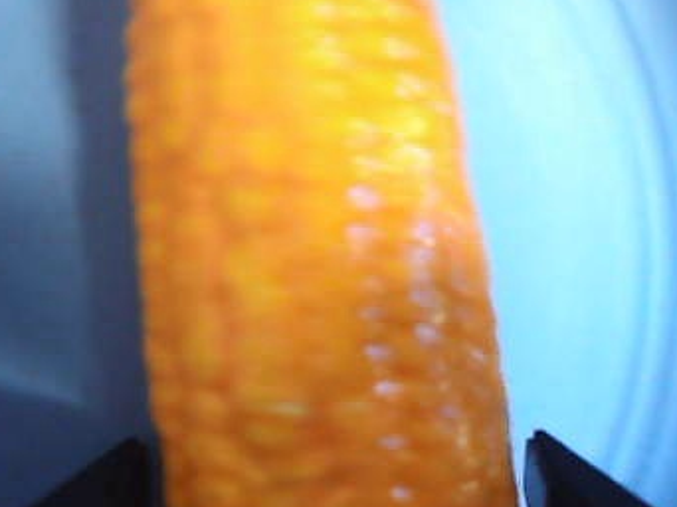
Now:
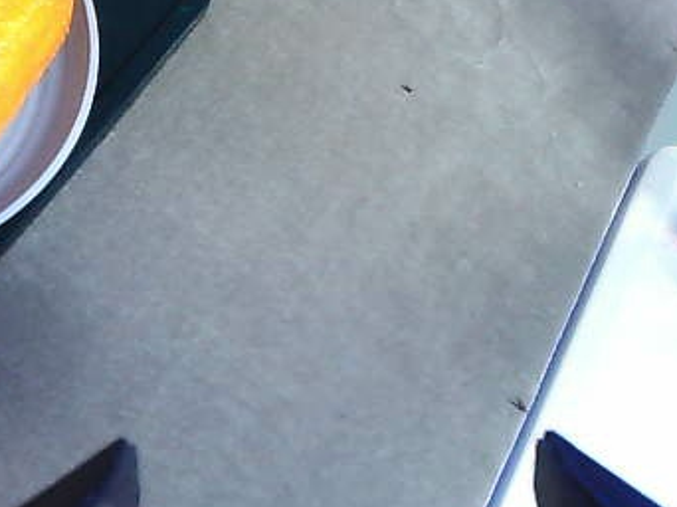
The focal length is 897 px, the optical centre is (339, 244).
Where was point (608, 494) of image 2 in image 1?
on the gripper
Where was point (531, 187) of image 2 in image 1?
out of view
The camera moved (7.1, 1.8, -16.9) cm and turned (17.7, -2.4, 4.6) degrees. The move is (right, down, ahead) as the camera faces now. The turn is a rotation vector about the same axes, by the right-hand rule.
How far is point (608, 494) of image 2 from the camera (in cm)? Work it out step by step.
Match in image 1: it moves with the camera, so can't triangulate
Depth ≈ 10.1 cm
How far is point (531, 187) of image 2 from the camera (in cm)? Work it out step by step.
Match in image 1: out of view, so can't triangulate
Depth ≈ 45.9 cm
